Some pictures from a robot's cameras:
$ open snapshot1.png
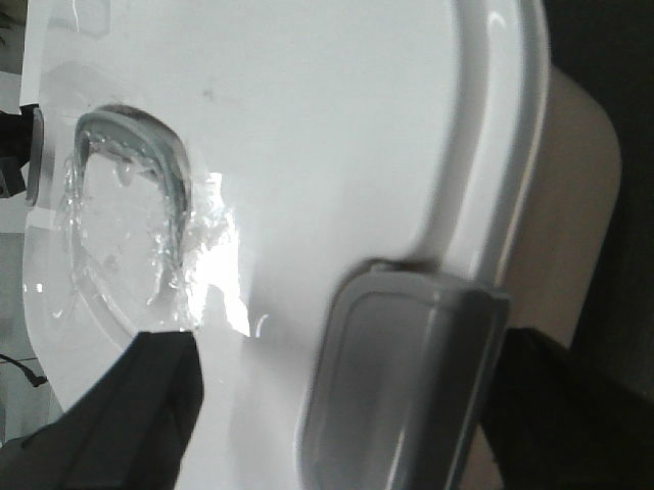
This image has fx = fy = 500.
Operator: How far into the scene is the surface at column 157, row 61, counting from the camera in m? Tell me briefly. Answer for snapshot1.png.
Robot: Roughly 0.192m.
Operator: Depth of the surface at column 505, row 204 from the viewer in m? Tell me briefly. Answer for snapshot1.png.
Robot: It's 0.093m away.
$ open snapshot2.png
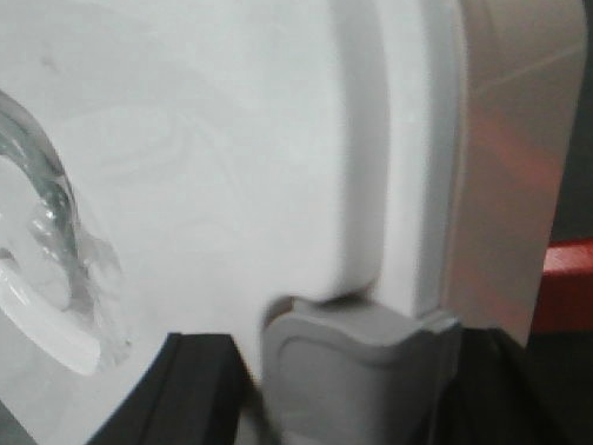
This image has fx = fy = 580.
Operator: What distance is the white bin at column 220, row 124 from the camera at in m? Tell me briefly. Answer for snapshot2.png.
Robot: About 0.101m.
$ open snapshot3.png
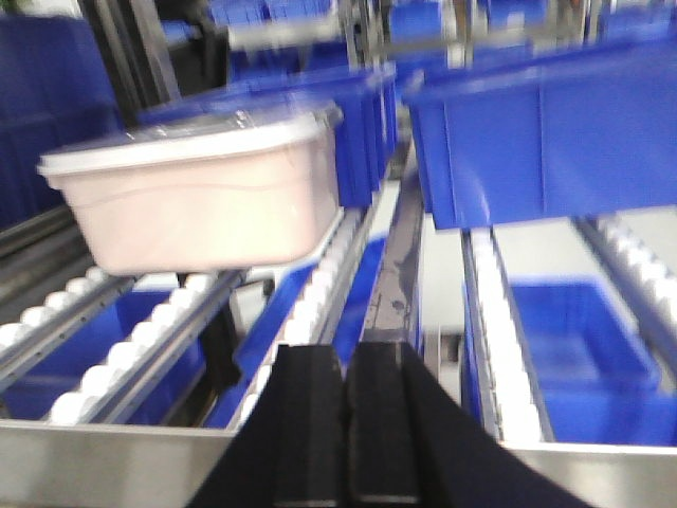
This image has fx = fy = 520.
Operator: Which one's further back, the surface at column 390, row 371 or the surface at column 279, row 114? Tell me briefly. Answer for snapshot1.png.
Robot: The surface at column 279, row 114, by depth.
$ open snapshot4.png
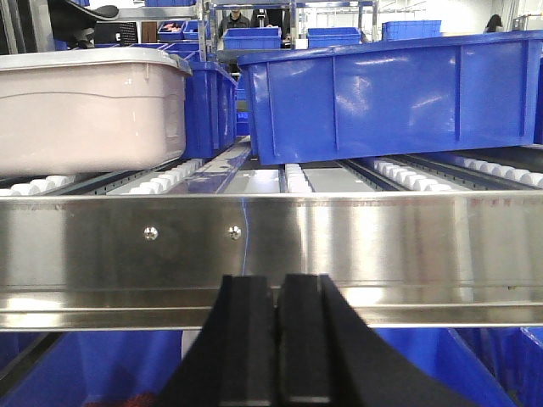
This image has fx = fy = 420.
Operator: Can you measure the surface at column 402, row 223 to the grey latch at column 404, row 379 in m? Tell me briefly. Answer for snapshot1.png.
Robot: About 0.030m, straight-line.
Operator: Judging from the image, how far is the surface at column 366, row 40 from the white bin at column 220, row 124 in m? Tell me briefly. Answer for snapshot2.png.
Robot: Around 0.032m, point to point.
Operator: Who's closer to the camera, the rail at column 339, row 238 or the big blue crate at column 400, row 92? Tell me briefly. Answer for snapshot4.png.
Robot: That would be the rail.
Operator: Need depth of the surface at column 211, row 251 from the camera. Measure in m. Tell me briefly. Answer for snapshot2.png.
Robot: It's about 0.118m away.
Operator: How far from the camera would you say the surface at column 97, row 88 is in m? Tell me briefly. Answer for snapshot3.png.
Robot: 1.039m or so.
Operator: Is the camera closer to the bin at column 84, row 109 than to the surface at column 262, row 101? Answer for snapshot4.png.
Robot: Yes
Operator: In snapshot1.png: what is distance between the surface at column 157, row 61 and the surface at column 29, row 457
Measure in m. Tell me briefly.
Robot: ~0.155m
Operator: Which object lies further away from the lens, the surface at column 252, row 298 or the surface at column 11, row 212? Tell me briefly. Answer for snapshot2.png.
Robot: The more distant is the surface at column 11, row 212.
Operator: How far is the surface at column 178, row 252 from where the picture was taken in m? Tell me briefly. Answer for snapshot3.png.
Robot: That's 0.554m.
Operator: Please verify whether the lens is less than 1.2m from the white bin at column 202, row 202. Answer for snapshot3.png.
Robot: Yes
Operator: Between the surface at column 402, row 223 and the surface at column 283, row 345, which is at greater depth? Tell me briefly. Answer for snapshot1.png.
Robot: The surface at column 283, row 345, it's more distant.
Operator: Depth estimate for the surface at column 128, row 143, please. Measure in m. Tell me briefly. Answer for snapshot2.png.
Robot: The camera is 0.124m from the surface at column 128, row 143.
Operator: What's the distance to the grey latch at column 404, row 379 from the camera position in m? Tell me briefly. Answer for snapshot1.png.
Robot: It's about 0.096m away.
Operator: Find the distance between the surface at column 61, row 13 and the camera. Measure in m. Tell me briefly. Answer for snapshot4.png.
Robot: It's about 1.037m away.
